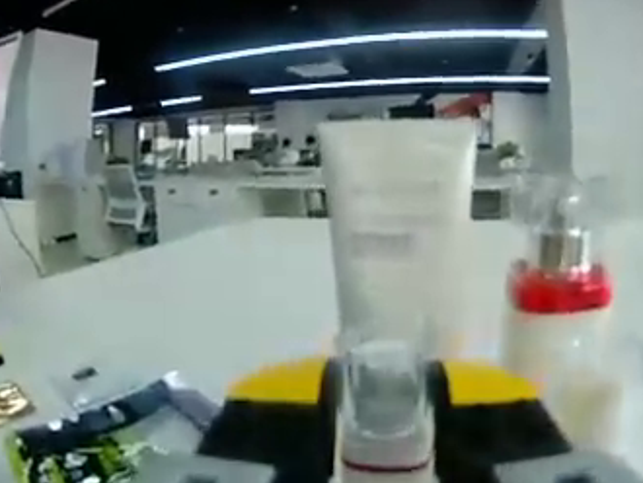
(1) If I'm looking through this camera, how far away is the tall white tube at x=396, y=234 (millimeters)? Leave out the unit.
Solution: 147
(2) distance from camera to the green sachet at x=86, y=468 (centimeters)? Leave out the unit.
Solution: 18.7
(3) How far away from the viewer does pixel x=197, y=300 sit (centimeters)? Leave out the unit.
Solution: 50.5
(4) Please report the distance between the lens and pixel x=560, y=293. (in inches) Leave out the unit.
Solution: 4.8
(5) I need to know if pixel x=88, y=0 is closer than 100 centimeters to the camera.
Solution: no
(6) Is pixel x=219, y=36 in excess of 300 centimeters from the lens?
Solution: yes
